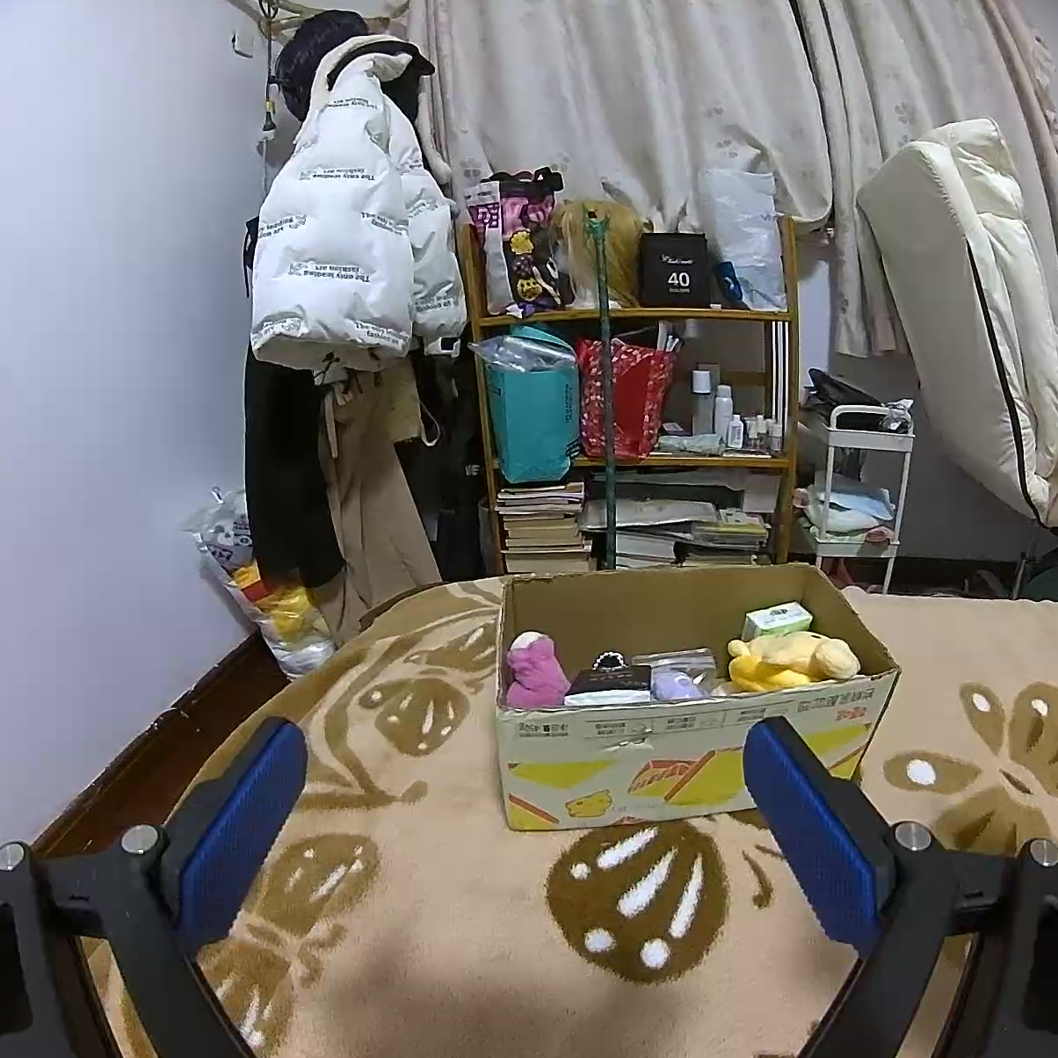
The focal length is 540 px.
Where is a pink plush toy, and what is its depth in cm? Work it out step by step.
Pixel: (533, 669)
Endpoints: (507, 670), (563, 671)
Size in pixels = sqrt((563 - 507)^2 + (671 - 670)^2) = 56 px
Physical size: about 3.3 cm
Distance from the camera = focal length * physical size / size in pixels = 540 * 3.3 / 56 = 31.8 cm
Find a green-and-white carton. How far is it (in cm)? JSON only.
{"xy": [776, 619], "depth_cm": 38.0}
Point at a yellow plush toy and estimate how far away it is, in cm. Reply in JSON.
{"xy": [794, 660], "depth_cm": 28.6}
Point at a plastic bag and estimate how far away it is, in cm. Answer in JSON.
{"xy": [266, 599], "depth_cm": 109.3}
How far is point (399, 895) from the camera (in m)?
0.282
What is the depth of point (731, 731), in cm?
27.8
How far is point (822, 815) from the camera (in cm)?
7.3
